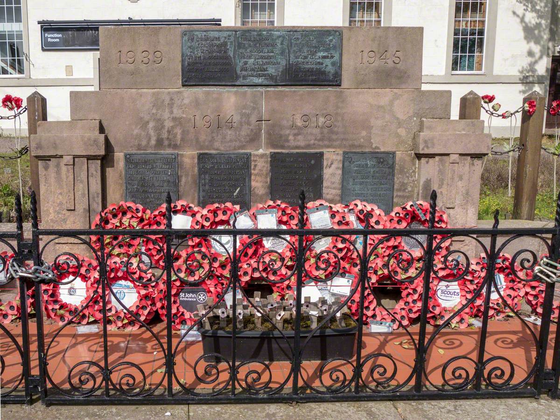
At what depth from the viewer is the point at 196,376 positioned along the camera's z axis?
3.27 metres

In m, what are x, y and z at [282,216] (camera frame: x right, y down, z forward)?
(0.03, 0.07, 5.21)

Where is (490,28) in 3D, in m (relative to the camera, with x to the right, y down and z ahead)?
(7.76, -6.71, 18.42)

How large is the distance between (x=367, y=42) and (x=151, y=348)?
3961 mm

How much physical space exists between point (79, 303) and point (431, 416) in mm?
3480

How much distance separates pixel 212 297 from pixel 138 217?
1.24 metres

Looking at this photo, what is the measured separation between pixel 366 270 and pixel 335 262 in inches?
67.6

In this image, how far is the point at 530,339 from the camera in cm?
466

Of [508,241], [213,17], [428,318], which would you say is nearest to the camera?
[508,241]

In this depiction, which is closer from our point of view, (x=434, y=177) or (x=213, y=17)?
(x=434, y=177)

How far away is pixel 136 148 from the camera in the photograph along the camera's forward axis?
5.56 metres

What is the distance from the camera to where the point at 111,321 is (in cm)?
486

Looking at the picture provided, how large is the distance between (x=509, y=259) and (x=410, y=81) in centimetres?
222

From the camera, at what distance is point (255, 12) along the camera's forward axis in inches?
712

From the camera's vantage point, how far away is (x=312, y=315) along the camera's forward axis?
420cm

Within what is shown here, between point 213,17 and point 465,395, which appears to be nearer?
point 465,395

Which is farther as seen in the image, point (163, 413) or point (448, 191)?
point (448, 191)

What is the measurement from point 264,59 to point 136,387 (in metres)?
3.69

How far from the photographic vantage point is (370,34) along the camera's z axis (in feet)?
18.4

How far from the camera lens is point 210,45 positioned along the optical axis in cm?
554

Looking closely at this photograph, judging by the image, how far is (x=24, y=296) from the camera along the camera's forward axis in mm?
3186

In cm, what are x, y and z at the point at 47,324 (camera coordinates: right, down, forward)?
(-231, 114, 495)

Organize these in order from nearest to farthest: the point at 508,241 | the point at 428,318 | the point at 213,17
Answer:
the point at 508,241, the point at 428,318, the point at 213,17
